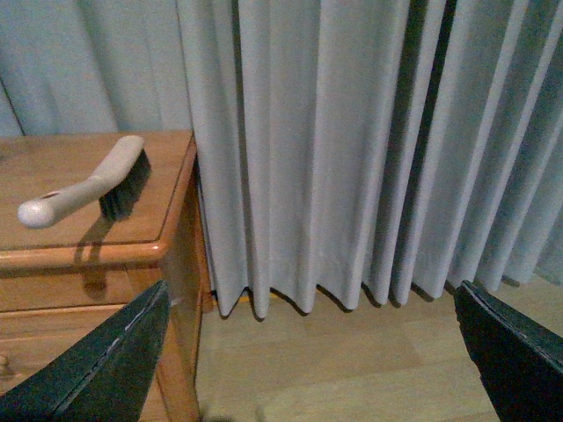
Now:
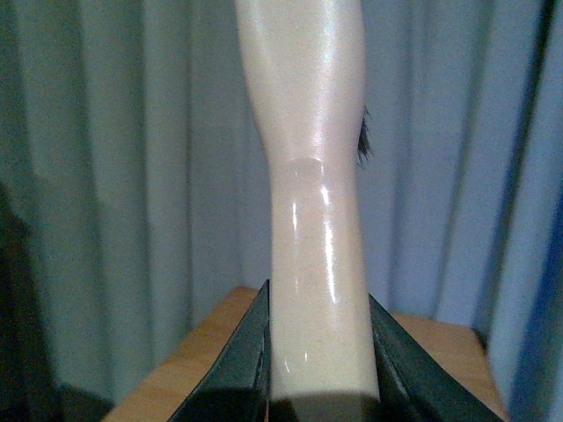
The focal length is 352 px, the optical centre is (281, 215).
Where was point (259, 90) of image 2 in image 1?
moved
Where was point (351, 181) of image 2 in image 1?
moved
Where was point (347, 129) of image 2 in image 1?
moved
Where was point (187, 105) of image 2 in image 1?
out of view
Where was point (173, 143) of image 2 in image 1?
out of view
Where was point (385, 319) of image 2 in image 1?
on the gripper
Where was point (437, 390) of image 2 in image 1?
on the gripper
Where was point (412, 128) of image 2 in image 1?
out of view
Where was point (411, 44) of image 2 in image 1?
out of view
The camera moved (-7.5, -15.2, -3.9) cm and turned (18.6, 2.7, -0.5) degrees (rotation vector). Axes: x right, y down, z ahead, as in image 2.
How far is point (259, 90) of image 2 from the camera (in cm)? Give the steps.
Match in image 1: it moved, so can't triangulate
Depth by eye ≈ 9.7 cm
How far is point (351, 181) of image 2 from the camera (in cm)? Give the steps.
Match in image 1: it moved, so can't triangulate
Depth by eye ≈ 8.8 cm
